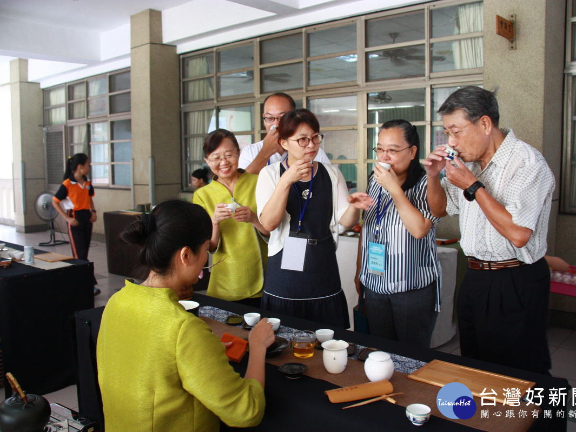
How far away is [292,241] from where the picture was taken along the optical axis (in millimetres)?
1993

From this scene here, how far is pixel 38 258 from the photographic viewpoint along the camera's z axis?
326 centimetres

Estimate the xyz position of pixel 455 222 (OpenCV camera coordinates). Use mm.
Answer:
(1557, 60, 4442)

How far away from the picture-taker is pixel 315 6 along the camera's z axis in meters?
5.18

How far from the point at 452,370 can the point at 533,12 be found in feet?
10.7

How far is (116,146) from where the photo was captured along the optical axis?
821 cm

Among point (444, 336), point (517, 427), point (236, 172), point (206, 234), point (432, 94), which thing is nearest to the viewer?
point (517, 427)

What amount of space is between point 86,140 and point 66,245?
2.07 meters

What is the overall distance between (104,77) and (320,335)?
793 centimetres

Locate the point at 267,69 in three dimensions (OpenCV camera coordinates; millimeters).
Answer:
(-264, -1868, 6026)

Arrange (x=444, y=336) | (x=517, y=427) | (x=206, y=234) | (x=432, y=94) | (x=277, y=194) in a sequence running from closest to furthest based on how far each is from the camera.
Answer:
(x=517, y=427) < (x=206, y=234) < (x=277, y=194) < (x=444, y=336) < (x=432, y=94)

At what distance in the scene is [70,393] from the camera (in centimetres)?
290

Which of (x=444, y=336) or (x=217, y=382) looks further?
(x=444, y=336)

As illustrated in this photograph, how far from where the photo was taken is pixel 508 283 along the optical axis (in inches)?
71.3

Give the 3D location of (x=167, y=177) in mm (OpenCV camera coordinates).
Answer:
(-1826, -581, 7109)

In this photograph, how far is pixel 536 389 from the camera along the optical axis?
129 centimetres

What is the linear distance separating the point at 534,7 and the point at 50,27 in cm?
709

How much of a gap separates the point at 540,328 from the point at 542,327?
1 cm

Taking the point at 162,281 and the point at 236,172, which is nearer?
the point at 162,281

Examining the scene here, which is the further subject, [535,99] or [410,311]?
[535,99]

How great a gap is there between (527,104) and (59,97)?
29.0 feet

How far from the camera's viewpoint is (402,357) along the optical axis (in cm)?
155

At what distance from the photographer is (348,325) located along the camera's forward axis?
2102mm
